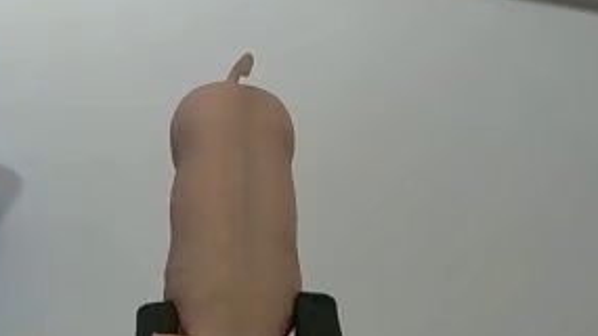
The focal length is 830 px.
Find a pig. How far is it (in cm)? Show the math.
Location: (231, 269)
Endpoints: (164, 276), (298, 263)
Apparent size = √((298 - 164)² + (276 - 263)²) = 135 px
True size ≈ 2.8 cm
Depth = focal length · true size / apparent size = 830 · 2.8 / 135 = 17.2 cm
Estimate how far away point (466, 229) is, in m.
0.35
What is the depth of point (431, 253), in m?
0.34
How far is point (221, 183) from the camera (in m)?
0.17
